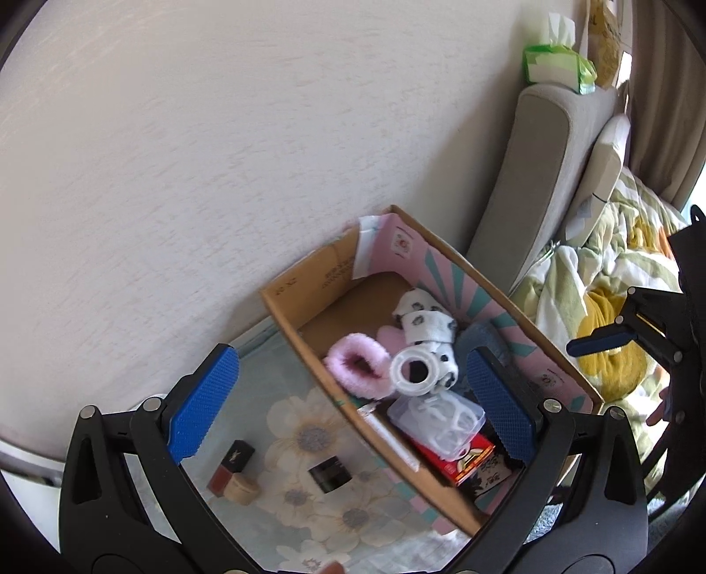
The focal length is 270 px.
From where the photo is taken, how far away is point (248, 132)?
158 mm

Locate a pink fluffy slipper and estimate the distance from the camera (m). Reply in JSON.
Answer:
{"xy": [357, 367], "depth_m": 0.237}

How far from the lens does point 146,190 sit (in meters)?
0.128

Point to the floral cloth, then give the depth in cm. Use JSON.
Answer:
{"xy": [304, 437], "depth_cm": 25.9}

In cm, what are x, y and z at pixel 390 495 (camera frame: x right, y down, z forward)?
(3.8, 22.8, 21.5)

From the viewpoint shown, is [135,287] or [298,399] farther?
[298,399]

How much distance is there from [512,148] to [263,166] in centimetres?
29.5

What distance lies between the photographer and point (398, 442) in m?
0.194

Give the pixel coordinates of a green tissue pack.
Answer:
(556,66)

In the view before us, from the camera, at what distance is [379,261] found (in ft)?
1.084

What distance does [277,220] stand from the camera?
229mm

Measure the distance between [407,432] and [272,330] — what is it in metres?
0.195

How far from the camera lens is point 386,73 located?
18.9 cm

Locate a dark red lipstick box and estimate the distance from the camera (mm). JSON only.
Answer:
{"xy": [231, 462], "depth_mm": 231}

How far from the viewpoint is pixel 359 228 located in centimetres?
30.0

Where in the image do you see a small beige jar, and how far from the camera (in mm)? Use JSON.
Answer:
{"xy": [241, 488], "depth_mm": 206}

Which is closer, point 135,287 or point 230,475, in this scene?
point 135,287

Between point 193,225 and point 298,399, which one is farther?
point 298,399

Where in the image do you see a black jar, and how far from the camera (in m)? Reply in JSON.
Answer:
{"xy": [329, 475], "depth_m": 0.215}

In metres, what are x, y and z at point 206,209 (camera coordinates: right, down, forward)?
(-0.108, -0.050, 0.172)

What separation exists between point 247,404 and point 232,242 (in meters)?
0.197

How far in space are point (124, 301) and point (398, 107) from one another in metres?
0.300

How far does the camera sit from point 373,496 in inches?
8.52
